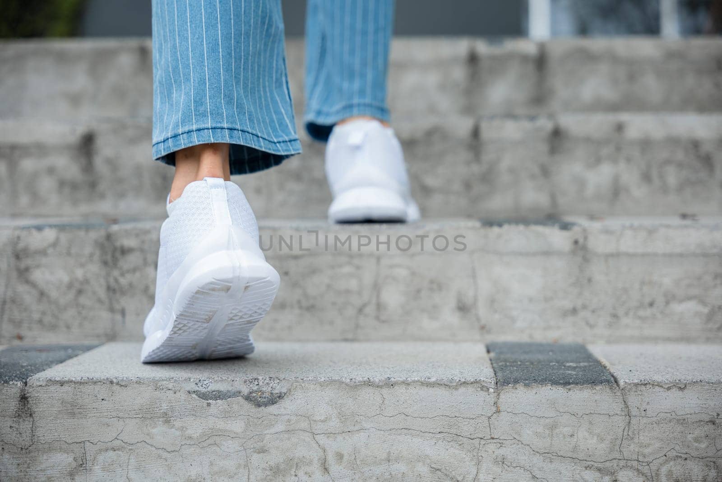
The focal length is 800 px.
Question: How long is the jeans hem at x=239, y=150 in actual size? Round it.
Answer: roughly 14cm

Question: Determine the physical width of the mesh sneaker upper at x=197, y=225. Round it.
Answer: roughly 8cm

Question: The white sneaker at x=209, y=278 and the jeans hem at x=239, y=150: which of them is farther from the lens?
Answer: the jeans hem

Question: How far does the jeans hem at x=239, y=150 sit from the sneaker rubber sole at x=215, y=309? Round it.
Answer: roughly 19cm

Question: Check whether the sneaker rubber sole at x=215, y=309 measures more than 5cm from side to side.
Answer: yep

